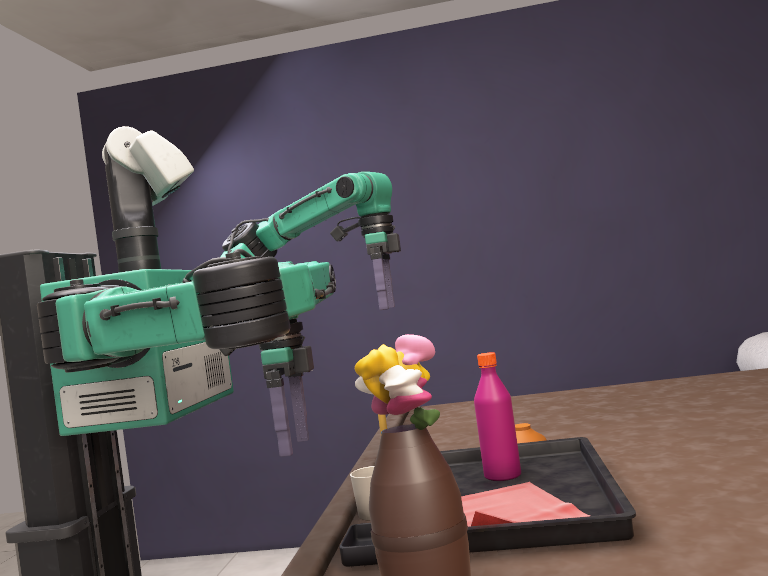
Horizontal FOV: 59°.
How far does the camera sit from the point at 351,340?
3121 millimetres

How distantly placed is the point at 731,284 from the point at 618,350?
1.790 feet

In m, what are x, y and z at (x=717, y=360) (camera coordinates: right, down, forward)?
(1.430, 0.311, 2.897)

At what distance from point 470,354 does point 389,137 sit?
1.052 m

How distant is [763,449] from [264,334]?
3.143 ft

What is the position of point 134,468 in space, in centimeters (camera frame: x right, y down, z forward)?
(-121.3, 87.8, 328.4)

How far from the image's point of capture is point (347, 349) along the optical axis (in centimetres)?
312.5

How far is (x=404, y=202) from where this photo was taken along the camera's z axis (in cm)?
307.6

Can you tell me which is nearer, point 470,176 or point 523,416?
point 523,416

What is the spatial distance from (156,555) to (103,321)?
9.633 ft

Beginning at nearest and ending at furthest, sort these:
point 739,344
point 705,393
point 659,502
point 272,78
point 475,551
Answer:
1. point 475,551
2. point 659,502
3. point 705,393
4. point 739,344
5. point 272,78

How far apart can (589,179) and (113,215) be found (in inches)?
93.54

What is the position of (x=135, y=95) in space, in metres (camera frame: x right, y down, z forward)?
(-1.196, -0.926, 3.250)

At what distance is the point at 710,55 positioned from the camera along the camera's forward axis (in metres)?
2.880

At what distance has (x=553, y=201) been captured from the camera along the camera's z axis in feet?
9.784

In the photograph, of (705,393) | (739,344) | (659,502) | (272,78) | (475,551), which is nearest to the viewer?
(475,551)

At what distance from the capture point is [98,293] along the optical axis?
78.0 cm

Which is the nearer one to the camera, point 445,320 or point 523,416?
point 523,416

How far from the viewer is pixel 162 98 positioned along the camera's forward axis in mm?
3231

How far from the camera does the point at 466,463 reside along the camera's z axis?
1.311m

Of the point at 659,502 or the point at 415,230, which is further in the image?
the point at 415,230

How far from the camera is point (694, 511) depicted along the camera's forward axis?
944 millimetres

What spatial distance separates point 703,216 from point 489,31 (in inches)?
48.56
